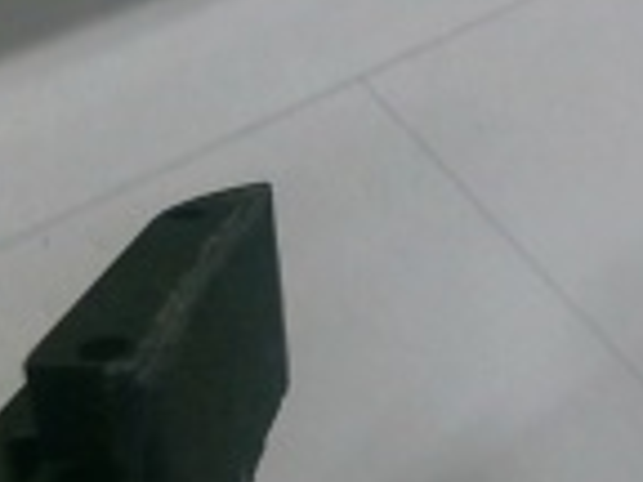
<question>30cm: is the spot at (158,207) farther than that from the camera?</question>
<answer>no</answer>
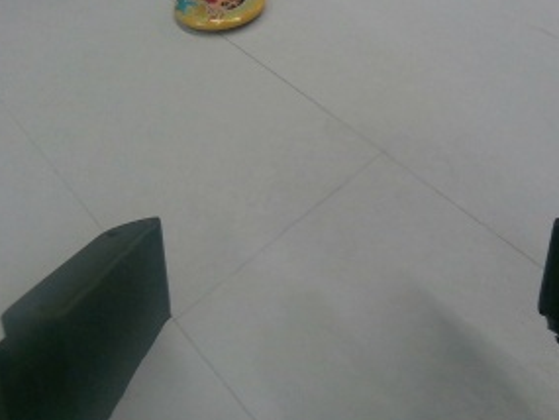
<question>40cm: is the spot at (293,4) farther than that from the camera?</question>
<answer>no</answer>
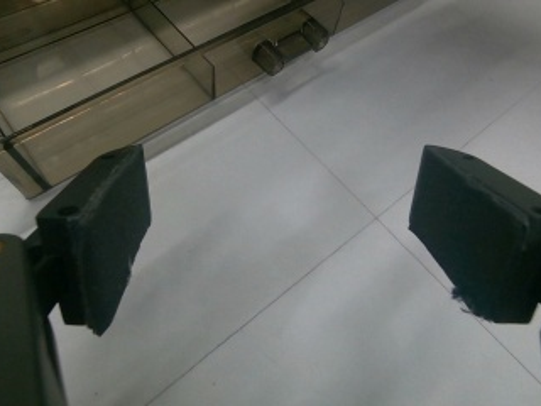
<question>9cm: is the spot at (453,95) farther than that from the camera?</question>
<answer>yes</answer>
